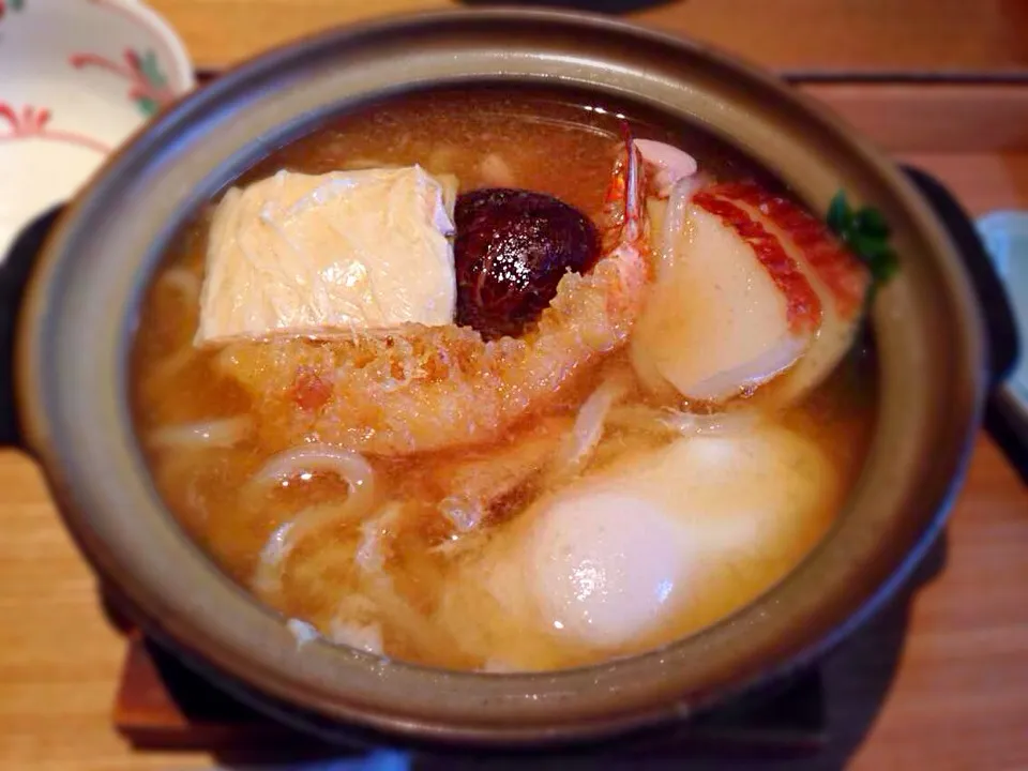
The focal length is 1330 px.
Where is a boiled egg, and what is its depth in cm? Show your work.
Location: (664, 540)
Edge pixels: (497, 598), (834, 475)
Span in the image = √((834 − 497)² + (598 − 475)²) = 359 px
True span ≈ 8.3 cm
Depth = focal length × true span / span in the image = 1330 × 8.3 / 359 = 30.7 cm
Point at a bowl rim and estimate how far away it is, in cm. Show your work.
Location: (519, 691)
Edge pixels: (25, 421), (947, 503)
Span in the image = √((947 − 25)² + (503 − 421)²) = 926 px
True span ≈ 19.1 cm
Depth = focal length × true span / span in the image = 1330 × 19.1 / 926 = 27.4 cm
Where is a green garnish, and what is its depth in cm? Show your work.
Location: (864, 237)
Edge pixels: (834, 197), (893, 275)
Span in the image = √((893 − 834)² + (275 − 197)²) = 98 px
True span ≈ 2.4 cm
Depth = focal length × true span / span in the image = 1330 × 2.4 / 98 = 32.6 cm
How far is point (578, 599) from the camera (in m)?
0.301
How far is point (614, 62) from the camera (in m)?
0.370
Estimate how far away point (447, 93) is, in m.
0.373
